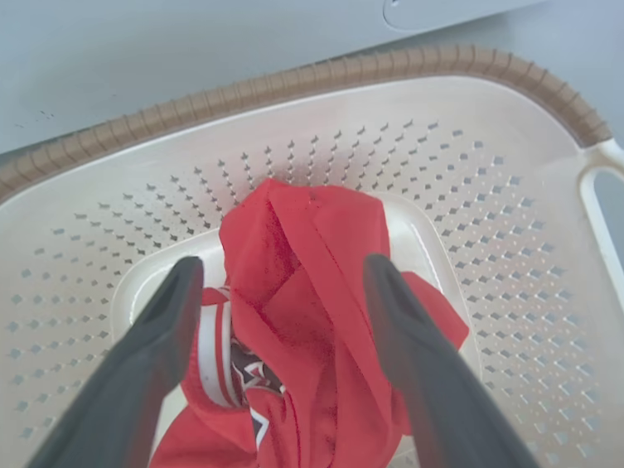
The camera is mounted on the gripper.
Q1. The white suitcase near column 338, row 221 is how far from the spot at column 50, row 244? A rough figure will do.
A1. Not visible

Q2. Where in the image can you see the basket?
A2. column 344, row 68

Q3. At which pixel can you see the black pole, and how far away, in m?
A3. Not in view

